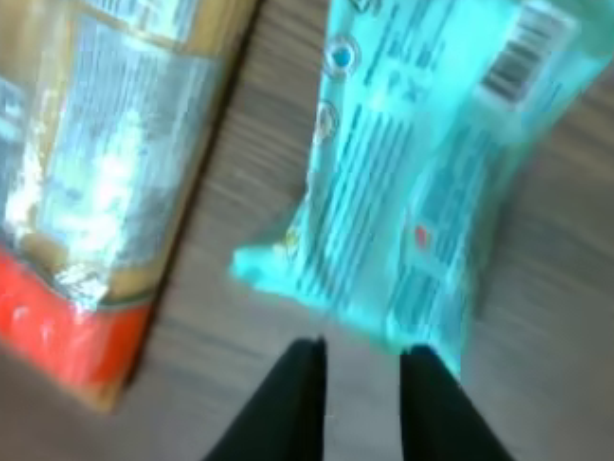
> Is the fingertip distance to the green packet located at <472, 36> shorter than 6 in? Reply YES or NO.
YES.
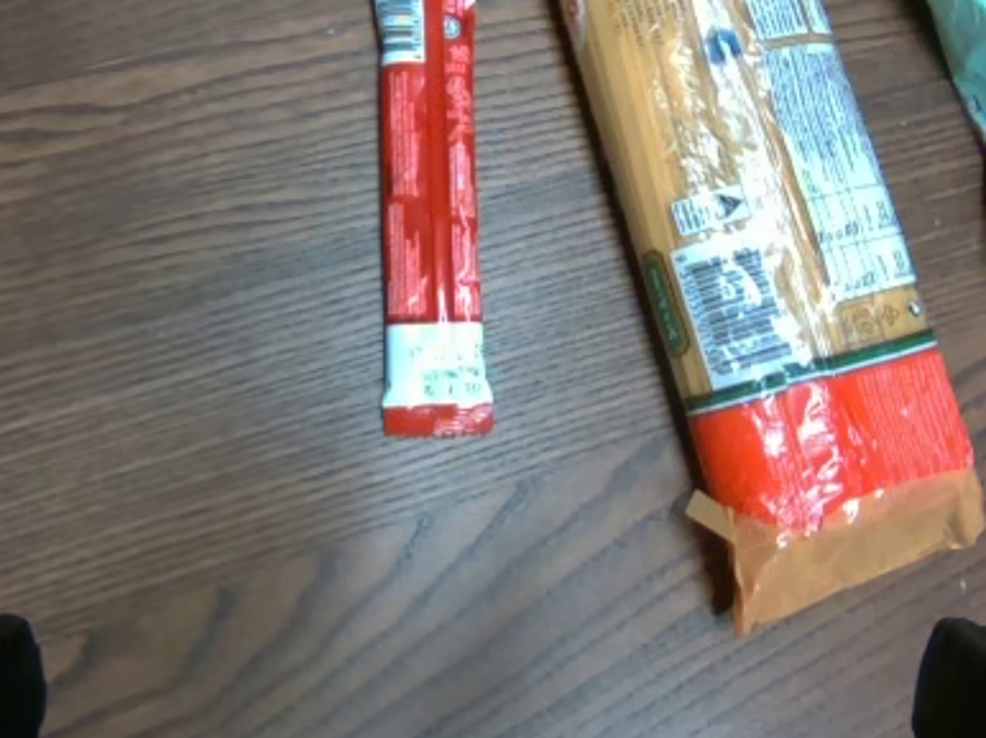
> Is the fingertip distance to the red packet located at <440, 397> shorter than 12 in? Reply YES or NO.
YES.
